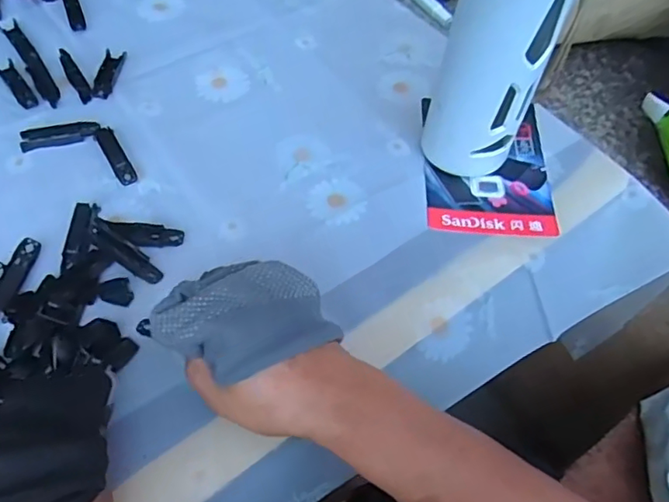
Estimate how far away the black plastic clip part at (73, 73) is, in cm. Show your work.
Edge pixels: (59, 51), (90, 101)
Real size ≈ 5.3 cm
Size in the image = √((90 − 59)² + (101 − 51)²) = 59 px
Focal length ≈ 560 px
Depth = focal length × real size / size in the image = 560 × 5.3 / 59 = 50.3 cm
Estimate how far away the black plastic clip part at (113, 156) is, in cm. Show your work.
Edge pixels: (99, 128), (132, 184)
Real size ≈ 5.4 cm
Size in the image = √((132 − 99)² + (184 − 128)²) = 65 px
Depth = focal length × real size / size in the image = 560 × 5.4 / 65 = 46.5 cm
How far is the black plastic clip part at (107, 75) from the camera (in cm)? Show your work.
Edge pixels: (123, 52), (103, 99)
Real size ≈ 4.7 cm
Size in the image = √((123 − 103)² + (99 − 52)²) = 51 px
Depth = focal length × real size / size in the image = 560 × 4.7 / 51 = 51.6 cm
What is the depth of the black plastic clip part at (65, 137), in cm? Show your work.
Edge pixels: (20, 142), (100, 129)
Real size ≈ 6.9 cm
Size in the image = √((100 − 20)² + (142 − 129)²) = 81 px
Depth = focal length × real size / size in the image = 560 × 6.9 / 81 = 47.7 cm
